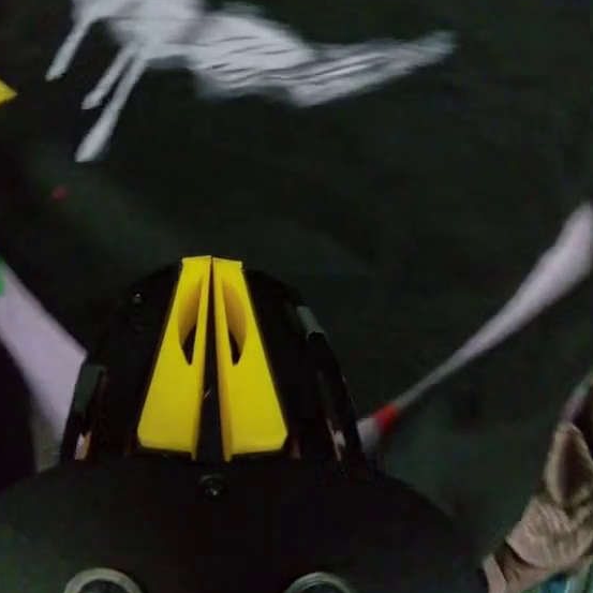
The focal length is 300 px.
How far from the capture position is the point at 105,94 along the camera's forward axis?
14.5cm

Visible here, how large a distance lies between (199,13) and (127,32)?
55 millimetres

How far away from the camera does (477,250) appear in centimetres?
16.8

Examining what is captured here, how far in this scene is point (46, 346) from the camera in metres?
0.268

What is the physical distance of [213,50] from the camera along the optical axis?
133 millimetres

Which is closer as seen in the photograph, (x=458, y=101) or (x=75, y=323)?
(x=458, y=101)

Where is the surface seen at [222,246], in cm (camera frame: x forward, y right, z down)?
(18.4, -4.6, -3.2)

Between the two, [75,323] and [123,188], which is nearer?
[123,188]

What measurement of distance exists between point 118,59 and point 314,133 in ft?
0.470

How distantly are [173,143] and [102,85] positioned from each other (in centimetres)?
7.5

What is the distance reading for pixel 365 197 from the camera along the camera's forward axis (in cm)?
16.3

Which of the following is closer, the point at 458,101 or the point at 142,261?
the point at 458,101

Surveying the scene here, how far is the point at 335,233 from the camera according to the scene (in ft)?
0.568

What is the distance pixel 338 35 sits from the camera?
0.417ft

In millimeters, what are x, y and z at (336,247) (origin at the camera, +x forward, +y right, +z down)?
(176, 24, -28)

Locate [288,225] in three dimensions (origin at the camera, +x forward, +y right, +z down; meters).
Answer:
(0.174, -0.004, -0.041)

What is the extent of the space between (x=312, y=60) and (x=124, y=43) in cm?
12.7

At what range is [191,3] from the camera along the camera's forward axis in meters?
0.119

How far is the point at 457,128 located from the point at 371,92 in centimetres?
5.2

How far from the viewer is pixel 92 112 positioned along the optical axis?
15.1 cm

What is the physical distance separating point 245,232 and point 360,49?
12.6 centimetres
